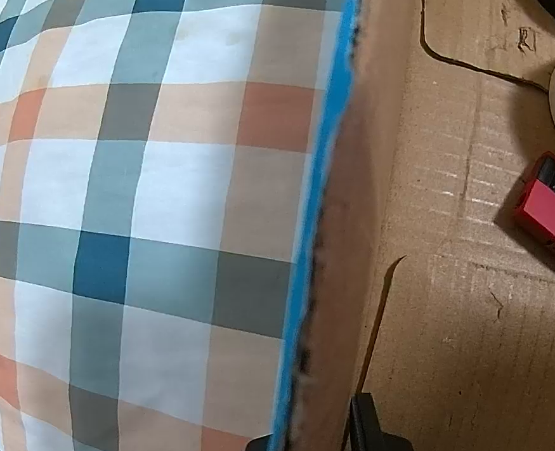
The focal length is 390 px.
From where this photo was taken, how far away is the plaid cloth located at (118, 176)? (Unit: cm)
17.1
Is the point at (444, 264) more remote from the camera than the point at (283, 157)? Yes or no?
No
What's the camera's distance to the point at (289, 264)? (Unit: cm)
15.1
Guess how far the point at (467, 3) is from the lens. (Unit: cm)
14.4
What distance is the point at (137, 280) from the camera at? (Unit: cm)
16.3
